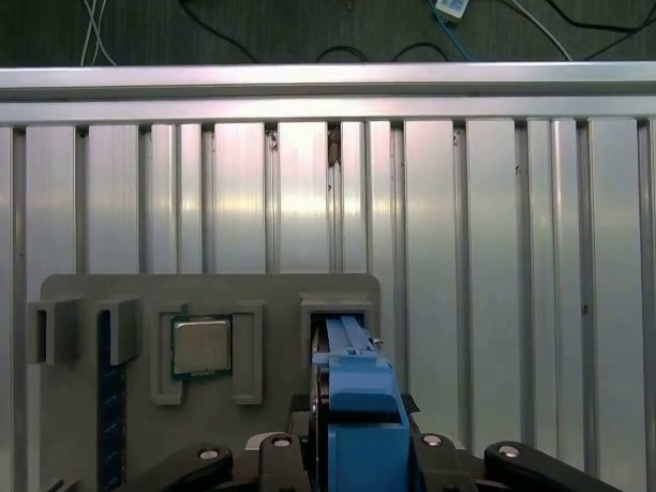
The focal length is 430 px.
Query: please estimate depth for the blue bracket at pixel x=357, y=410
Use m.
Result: 0.114
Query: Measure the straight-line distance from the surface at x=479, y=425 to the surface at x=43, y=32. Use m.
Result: 1.385
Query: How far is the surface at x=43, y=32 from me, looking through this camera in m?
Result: 1.116
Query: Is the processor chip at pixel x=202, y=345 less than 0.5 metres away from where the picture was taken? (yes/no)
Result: Yes
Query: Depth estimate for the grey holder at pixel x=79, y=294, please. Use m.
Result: 0.253
